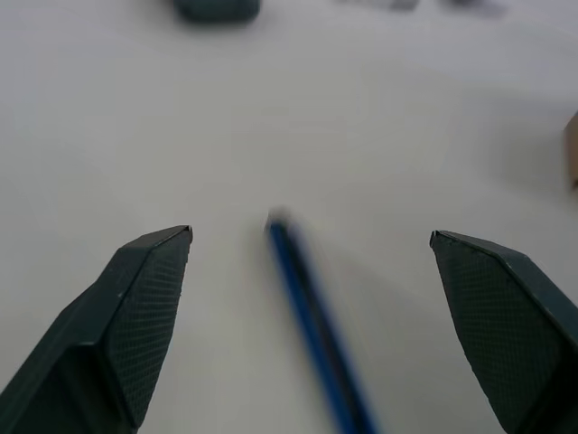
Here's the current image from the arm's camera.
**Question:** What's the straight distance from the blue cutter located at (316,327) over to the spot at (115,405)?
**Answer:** 10.3 centimeters

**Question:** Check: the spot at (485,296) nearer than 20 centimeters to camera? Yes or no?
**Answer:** yes

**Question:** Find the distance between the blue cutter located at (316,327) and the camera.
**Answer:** 15.5 centimeters

